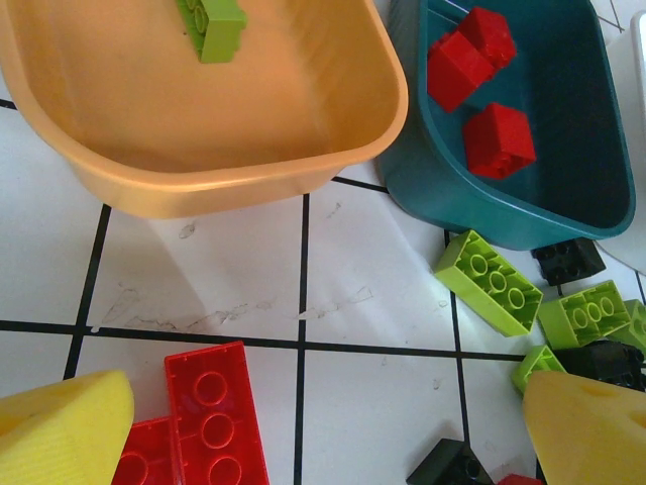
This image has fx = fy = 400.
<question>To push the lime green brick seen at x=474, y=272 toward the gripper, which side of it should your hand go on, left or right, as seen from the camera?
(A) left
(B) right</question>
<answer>B</answer>
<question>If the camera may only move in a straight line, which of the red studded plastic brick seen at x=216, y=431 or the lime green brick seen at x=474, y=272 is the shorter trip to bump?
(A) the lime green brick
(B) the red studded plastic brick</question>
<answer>B</answer>
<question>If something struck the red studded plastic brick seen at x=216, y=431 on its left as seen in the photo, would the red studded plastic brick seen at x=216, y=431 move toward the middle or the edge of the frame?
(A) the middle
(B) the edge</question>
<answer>A</answer>
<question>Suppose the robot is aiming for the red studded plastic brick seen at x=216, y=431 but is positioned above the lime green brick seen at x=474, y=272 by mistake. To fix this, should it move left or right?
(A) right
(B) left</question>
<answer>B</answer>
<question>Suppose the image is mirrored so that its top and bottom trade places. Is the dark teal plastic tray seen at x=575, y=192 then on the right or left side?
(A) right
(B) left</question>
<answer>A</answer>
